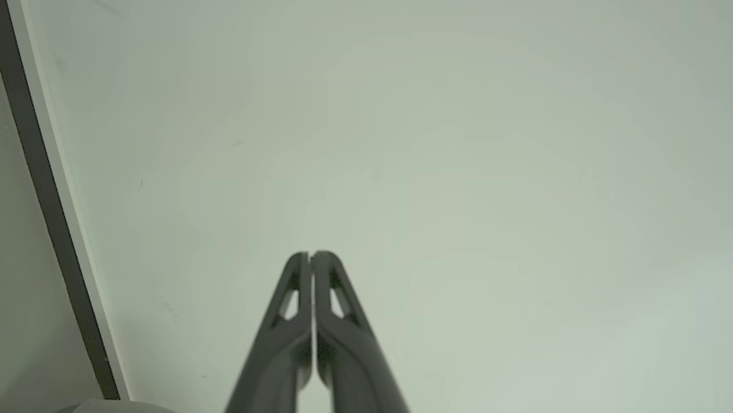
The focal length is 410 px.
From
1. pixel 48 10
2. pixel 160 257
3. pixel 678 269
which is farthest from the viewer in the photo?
pixel 678 269

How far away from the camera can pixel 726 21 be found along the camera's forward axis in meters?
0.685

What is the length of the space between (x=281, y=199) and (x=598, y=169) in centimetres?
54.7

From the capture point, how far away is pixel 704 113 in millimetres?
742

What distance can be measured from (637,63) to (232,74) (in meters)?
0.626

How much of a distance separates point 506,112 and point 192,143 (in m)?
0.520

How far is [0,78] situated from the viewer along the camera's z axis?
1.893ft

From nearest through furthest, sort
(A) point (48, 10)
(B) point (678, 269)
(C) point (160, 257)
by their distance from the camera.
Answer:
(A) point (48, 10) → (C) point (160, 257) → (B) point (678, 269)

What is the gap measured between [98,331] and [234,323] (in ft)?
0.986

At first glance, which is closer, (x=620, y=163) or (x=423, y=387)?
(x=620, y=163)

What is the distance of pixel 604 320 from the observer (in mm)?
914

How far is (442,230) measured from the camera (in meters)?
0.792

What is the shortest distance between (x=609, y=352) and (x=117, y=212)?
41.88 inches

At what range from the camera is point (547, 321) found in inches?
35.57

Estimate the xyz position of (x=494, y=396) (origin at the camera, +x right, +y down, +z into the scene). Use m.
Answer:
(0.297, 0.445, 0.987)

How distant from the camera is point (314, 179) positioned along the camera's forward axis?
723 mm

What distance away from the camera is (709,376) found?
101.6 cm

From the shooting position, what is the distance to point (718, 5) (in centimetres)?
67.4

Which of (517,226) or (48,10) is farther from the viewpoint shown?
(517,226)

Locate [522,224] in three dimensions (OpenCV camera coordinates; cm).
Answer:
(28.2, 3.4, 80.1)

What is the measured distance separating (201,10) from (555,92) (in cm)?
56.0

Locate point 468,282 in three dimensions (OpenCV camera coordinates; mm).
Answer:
(199, 150, 845)

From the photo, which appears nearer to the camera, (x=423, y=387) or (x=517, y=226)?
(x=517, y=226)
